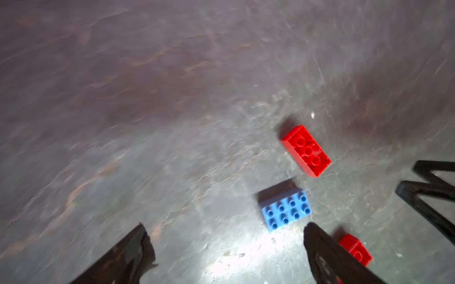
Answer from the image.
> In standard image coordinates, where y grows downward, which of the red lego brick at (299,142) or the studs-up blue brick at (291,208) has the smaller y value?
the red lego brick
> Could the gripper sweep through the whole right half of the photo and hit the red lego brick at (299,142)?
yes
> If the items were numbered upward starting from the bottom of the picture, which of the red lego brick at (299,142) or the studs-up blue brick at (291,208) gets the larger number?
the red lego brick
